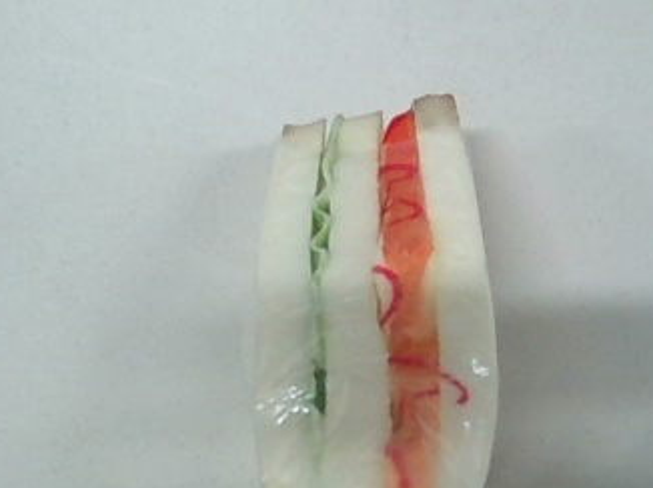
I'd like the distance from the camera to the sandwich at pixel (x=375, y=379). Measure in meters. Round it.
0.13 metres
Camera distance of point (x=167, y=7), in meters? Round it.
0.24 metres
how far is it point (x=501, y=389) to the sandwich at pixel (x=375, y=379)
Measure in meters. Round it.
0.12 metres
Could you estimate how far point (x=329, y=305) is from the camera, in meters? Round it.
0.14 metres
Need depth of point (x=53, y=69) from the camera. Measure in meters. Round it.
0.24 metres
